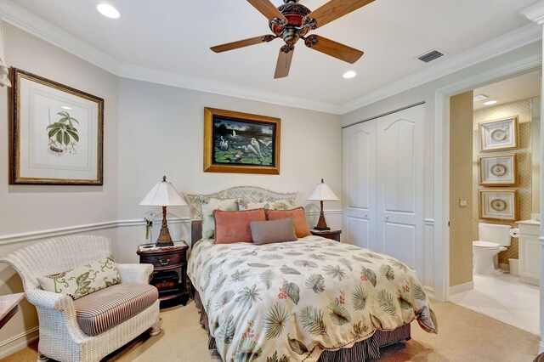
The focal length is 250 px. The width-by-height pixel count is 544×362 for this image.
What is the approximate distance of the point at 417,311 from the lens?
6.69 ft

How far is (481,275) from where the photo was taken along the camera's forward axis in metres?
4.05

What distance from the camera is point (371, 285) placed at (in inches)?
74.7

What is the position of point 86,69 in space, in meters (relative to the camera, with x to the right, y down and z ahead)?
(-2.01, -1.21, 2.70)

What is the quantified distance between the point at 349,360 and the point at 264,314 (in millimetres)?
831

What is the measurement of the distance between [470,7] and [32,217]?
4.17 m

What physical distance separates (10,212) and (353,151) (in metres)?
4.35

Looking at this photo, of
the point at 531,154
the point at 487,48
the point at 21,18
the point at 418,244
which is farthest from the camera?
the point at 531,154

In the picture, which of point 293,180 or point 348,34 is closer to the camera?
point 348,34

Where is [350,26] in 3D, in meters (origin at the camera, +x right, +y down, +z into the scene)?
(0.72, -1.42, 2.30)

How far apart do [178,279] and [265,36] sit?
266 centimetres

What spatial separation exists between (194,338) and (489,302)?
341 centimetres

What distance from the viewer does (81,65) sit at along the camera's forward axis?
8.71ft

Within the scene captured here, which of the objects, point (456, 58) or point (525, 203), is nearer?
point (456, 58)

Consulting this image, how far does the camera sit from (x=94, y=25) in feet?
7.58

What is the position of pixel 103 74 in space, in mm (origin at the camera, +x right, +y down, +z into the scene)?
(-1949, -1232, 2885)

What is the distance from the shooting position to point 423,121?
3.26 m

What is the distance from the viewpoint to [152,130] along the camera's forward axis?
127 inches

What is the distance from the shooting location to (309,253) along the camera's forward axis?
2.26 metres

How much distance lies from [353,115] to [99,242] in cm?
407

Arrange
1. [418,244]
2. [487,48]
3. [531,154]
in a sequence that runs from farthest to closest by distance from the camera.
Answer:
1. [531,154]
2. [418,244]
3. [487,48]

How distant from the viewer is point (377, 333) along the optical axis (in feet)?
6.39

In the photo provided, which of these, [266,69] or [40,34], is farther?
[266,69]
